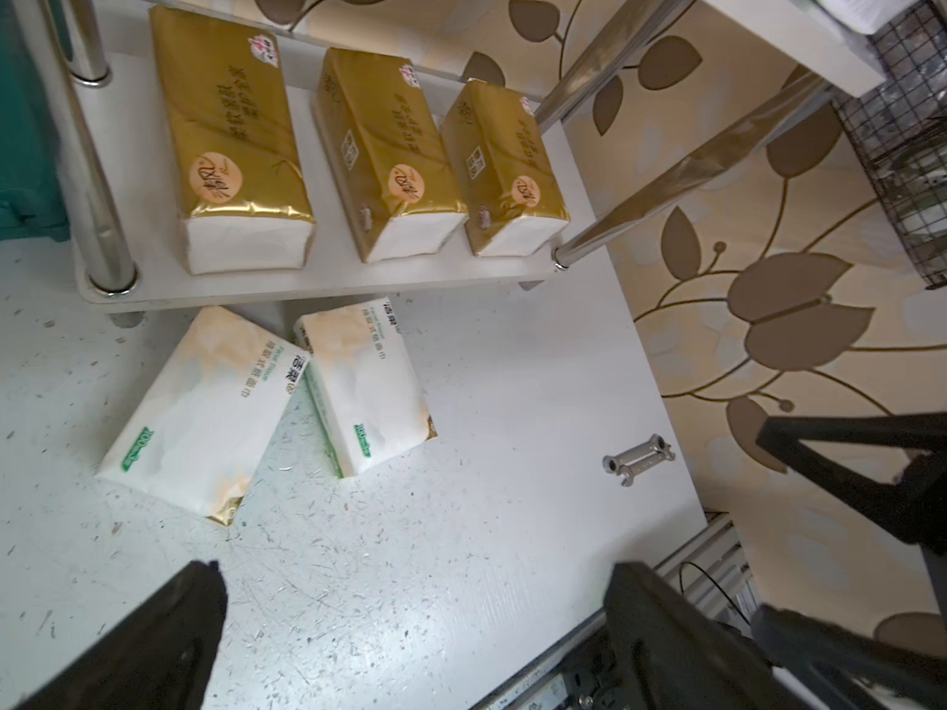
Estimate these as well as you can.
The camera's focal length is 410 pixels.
Calculate the gripper-frame translation, excluding approach, that aligns the gripper with the chrome leg at (95, 177). In cm, please. -> left by 14.4 centimetres, up by 7.1 centimetres
In the direction the gripper is pointing, how far off is the chrome leg at (95, 177) (cm)? -> approximately 13.3 centimetres
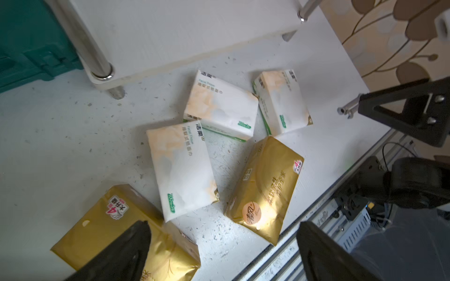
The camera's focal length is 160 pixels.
In the direction the gripper is pointing, how far off is the gold tissue pack at (265, 185) (cm)? -> approximately 13.7 centimetres
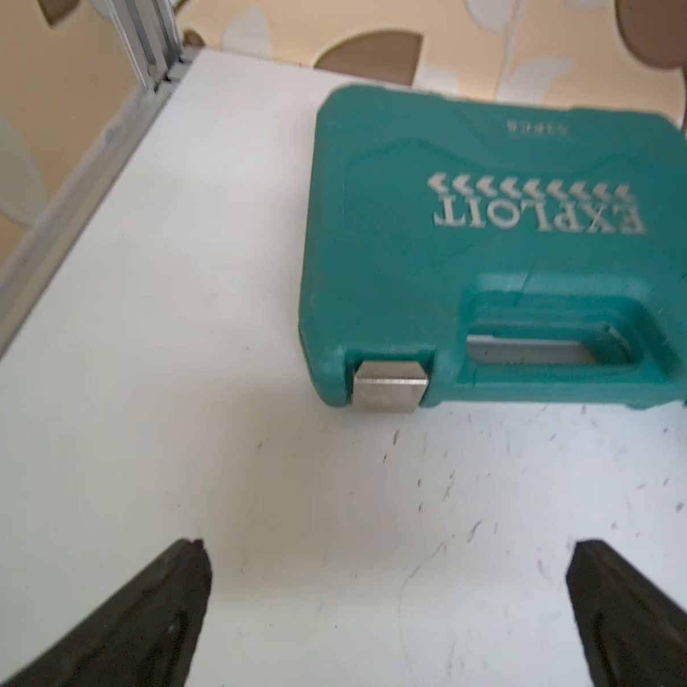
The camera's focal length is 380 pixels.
In the direction the gripper is pointing, how far off is the green tool case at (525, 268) (cm)? -> approximately 11.8 centimetres
